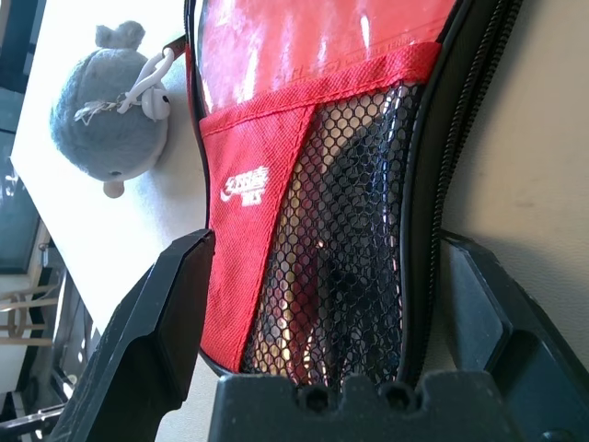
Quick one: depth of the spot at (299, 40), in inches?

5.8 inches

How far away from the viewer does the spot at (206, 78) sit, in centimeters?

19.0 centimeters

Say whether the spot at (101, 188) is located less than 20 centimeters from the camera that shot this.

Nope

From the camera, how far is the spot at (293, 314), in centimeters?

13.2 centimeters

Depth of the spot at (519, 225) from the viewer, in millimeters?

100 millimeters

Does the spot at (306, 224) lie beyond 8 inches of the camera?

Nope

